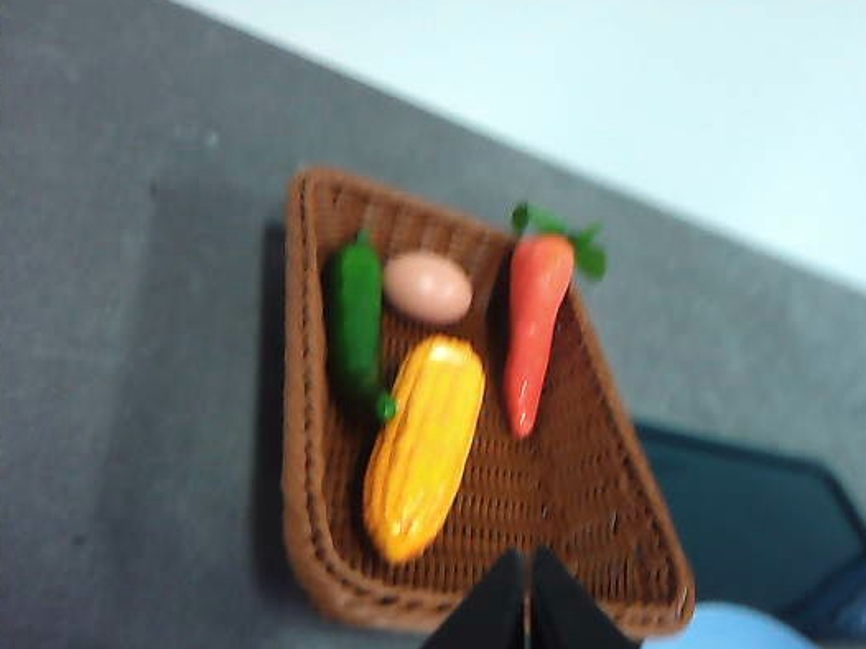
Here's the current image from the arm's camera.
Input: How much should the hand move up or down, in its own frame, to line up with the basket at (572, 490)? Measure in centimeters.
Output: Move 13.3 centimeters down.
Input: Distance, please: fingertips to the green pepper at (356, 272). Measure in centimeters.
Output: Something like 34.3 centimeters.
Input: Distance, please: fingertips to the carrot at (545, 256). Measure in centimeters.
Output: Something like 38.2 centimeters.
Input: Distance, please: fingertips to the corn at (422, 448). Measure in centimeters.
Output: Something like 23.0 centimeters.
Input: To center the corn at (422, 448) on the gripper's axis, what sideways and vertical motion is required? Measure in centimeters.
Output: The gripper should go 5.0 centimeters left and 7.7 centimeters down.
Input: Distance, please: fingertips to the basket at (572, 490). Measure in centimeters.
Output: Something like 30.5 centimeters.
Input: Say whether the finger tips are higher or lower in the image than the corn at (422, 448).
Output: The finger tips are lower in the image.
